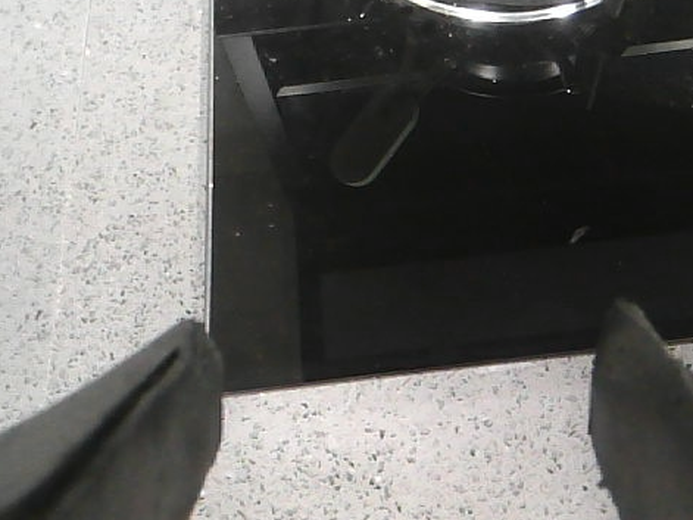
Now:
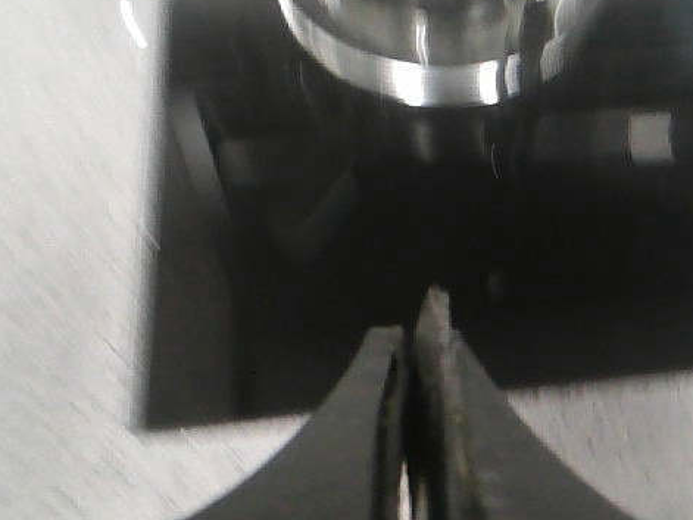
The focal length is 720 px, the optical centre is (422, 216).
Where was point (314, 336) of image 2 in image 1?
[380, 283]
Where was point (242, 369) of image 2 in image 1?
[306, 319]
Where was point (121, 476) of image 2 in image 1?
hidden
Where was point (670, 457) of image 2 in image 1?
out of view
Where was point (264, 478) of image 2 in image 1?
on the gripper
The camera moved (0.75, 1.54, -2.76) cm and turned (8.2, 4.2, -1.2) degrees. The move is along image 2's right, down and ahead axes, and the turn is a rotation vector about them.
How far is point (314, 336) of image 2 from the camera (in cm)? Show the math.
Match in image 1: (380, 283)
Lens distortion: small
With the camera's turn undone = (380, 283) rotated by (-8.2, -4.2, 1.2) degrees = (322, 388)
Disparity in y = 388 − 336 = 52 px
Pixels from centre = 388 − 216 = 172 px
Depth = (focal length × move down − pixels from centre × move ahead) ÷ disparity = (720 × 1.54 − 172 × (-2.76)) ÷ 52 = (1108.8 − (-474.72)) ÷ 52 = 1583.52 ÷ 52 = 30.5 cm
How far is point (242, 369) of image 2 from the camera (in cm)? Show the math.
Match in image 1: (306, 319)
Lens distortion: small
With the camera's turn undone = (306, 319) rotated by (-8.2, -4.2, 1.2) degrees = (243, 426)
Disparity in y = 426 − 369 = 57 px
Pixels from centre = 426 − 216 = 210 px
Depth = (focal length × move down − pixels from centre × move ahead) ÷ disparity = (720 × 1.54 − 210 × (-2.76)) ÷ 57 = (1108.8 − (-579.6)) ÷ 57 = 1688.4 ÷ 57 = 29.6 cm
